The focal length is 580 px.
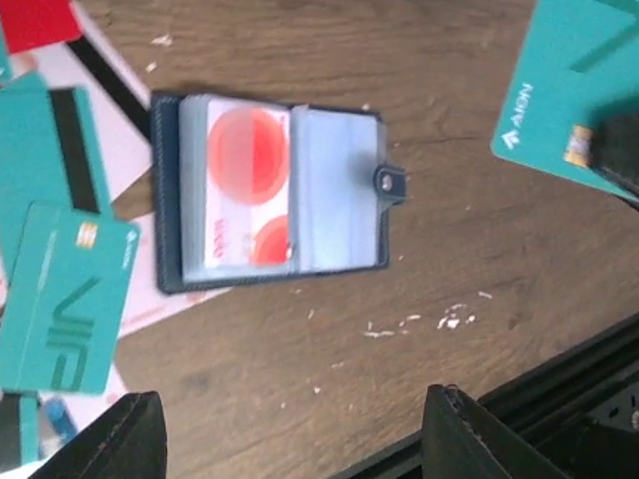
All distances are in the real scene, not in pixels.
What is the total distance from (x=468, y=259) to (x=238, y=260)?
0.20 metres

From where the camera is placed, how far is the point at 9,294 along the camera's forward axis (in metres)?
0.26

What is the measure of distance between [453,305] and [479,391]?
0.07m

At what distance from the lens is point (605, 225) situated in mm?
558

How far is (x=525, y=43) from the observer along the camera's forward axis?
0.528 feet

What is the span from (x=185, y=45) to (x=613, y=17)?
0.21 meters

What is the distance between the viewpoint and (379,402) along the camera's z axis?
391mm

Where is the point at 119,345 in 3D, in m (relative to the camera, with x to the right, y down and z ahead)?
(-0.100, 0.053, 0.287)

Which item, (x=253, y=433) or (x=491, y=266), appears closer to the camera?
(x=253, y=433)

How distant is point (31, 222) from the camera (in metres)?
0.26

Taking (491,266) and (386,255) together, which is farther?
(491,266)

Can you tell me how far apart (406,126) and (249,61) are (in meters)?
0.13

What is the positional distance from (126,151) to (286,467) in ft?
0.67

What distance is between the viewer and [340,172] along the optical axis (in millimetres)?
355

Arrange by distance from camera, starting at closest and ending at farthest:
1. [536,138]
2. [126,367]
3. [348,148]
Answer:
[536,138] → [126,367] → [348,148]

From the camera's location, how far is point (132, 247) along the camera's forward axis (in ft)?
0.95

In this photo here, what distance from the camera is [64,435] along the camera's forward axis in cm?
27.1

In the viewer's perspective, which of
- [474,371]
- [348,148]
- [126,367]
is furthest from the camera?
[474,371]

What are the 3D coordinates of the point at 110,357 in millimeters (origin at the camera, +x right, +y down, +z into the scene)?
(-103, 58, 283)

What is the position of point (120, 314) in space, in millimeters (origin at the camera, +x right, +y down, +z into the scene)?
(-99, 37, 286)

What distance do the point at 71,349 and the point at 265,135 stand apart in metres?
0.15

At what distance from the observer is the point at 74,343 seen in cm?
27.3

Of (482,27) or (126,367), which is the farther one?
(482,27)
